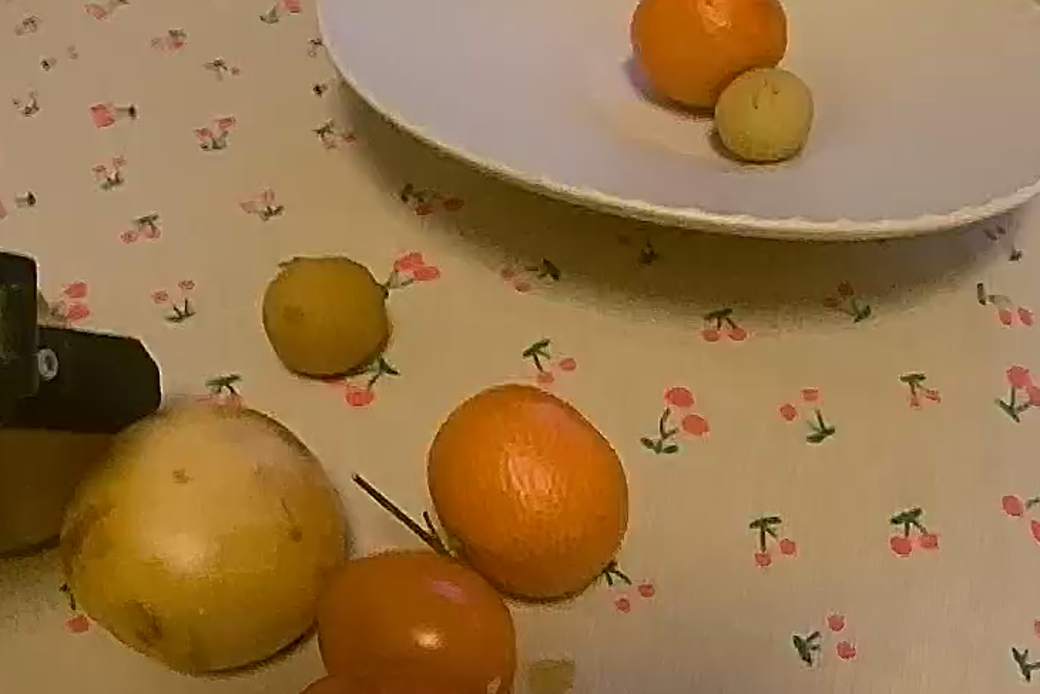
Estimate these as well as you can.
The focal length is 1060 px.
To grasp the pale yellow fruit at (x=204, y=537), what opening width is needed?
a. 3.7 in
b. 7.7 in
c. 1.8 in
c.
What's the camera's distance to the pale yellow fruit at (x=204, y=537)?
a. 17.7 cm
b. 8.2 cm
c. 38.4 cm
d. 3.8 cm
a.
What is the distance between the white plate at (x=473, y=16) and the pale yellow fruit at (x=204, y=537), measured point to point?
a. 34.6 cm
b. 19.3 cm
b.
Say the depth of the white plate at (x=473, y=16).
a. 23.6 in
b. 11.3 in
b.
